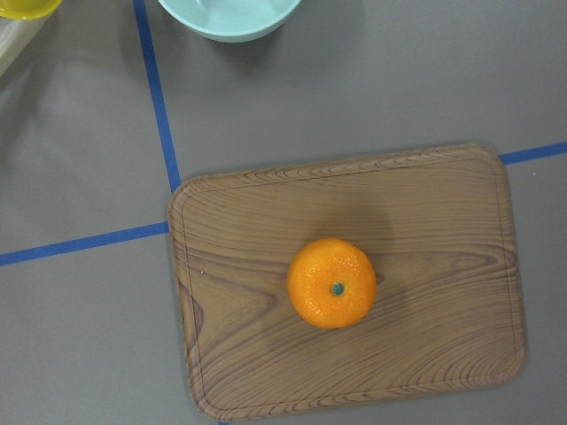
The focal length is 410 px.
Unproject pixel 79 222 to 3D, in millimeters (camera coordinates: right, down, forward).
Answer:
(-180, 7, 362)

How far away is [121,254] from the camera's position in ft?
1.19

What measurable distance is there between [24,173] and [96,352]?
0.17 m

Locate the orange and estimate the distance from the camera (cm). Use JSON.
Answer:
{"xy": [333, 283], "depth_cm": 30.6}

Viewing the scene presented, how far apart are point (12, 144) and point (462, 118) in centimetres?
40.2

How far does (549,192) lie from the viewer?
375 mm

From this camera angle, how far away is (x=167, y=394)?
36.1 cm

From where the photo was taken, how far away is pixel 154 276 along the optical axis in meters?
0.36

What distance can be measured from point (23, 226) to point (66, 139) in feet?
0.28

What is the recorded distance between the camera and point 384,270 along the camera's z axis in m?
0.36

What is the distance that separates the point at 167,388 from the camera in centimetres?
36.1

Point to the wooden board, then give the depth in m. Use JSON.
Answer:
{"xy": [444, 204], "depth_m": 0.361}

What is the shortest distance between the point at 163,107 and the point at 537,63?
0.34m

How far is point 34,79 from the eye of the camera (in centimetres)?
36.4

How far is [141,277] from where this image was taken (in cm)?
36.3

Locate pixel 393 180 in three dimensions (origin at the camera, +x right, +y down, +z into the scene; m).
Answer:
(0.096, -0.030, 0.360)
